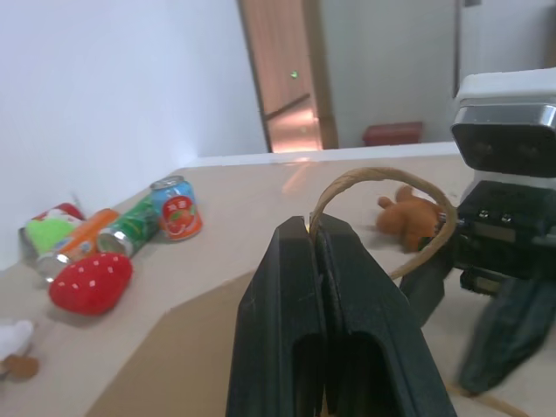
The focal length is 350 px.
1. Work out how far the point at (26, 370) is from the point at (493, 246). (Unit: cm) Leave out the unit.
40.7
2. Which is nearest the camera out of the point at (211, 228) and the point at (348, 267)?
point at (348, 267)
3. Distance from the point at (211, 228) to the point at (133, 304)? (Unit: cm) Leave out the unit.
18.3
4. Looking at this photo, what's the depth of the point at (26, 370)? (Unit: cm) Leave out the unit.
32.8
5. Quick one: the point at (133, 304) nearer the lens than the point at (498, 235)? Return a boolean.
False
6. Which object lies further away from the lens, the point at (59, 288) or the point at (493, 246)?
point at (59, 288)
